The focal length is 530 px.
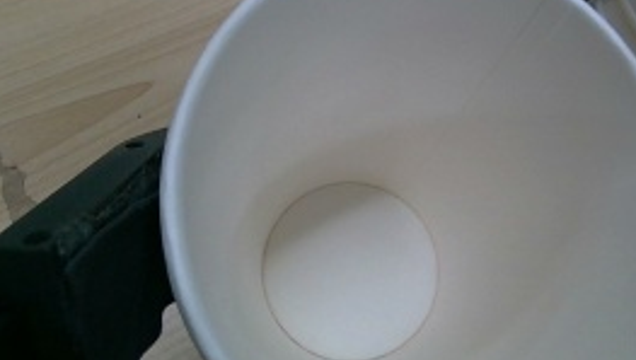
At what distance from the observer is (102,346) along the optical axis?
0.072m

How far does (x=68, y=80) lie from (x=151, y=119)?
32 millimetres

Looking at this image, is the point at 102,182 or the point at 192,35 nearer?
the point at 102,182

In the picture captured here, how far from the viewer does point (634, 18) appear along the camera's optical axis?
178 mm

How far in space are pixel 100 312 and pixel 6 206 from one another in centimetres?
13.2

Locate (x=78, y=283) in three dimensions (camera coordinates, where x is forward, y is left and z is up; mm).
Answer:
(66, 27, -12)

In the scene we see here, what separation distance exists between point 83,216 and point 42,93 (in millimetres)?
147

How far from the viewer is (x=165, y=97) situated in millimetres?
198

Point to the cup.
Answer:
(366, 211)

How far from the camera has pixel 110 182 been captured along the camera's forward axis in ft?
0.249

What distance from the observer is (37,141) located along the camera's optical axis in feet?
0.622

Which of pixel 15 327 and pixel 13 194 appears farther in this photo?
pixel 13 194

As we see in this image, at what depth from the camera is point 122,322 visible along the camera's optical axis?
2.94 inches

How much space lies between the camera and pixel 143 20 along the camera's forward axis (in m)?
0.208

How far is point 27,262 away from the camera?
64mm

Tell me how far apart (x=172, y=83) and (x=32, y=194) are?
58mm

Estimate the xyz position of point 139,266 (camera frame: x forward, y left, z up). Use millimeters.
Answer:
(77, 24, -12)
